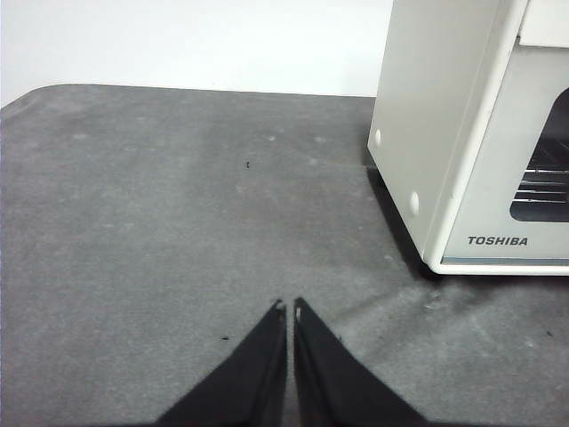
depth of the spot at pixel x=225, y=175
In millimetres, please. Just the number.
433
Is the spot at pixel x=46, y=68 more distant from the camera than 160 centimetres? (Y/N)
N
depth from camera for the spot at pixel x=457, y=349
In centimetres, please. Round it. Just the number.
26
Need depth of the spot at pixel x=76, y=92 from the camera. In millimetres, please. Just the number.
626
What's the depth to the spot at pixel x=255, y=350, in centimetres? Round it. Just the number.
9
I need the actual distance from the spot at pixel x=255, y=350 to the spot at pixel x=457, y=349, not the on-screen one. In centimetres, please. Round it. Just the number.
21
